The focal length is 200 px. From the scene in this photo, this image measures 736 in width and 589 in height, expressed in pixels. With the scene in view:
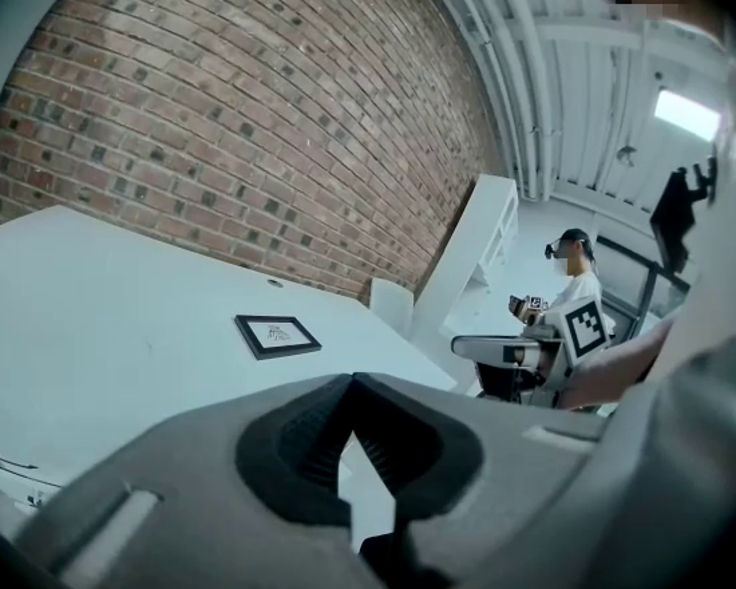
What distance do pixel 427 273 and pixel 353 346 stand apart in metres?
1.104

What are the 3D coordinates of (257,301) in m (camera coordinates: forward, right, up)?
(0.465, -0.277, -0.022)

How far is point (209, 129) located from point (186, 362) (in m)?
0.598

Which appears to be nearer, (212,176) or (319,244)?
(212,176)

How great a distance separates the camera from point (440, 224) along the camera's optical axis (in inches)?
51.38

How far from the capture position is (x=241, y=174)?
477mm

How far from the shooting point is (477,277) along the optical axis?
5.293ft

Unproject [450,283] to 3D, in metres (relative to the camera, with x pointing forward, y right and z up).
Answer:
(1.288, 0.542, 0.070)

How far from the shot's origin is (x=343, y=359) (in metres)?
0.450

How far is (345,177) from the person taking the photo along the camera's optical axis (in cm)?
70.8

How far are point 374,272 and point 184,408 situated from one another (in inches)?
39.03

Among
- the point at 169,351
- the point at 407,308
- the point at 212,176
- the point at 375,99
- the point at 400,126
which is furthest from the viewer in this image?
the point at 407,308

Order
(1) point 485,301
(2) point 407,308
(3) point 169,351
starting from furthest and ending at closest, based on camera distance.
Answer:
(1) point 485,301, (2) point 407,308, (3) point 169,351

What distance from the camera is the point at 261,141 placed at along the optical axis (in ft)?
1.510

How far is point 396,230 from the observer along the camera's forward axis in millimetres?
1047

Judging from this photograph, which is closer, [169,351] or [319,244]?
[169,351]

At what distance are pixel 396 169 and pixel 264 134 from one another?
60.5cm

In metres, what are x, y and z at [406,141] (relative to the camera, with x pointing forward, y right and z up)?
(0.792, 0.191, 0.714)

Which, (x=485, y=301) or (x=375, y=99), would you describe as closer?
(x=375, y=99)

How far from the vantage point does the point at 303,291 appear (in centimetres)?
72.5

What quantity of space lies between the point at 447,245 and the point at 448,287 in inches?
11.65

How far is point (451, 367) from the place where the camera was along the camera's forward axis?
121.1 cm

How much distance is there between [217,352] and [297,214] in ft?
1.828
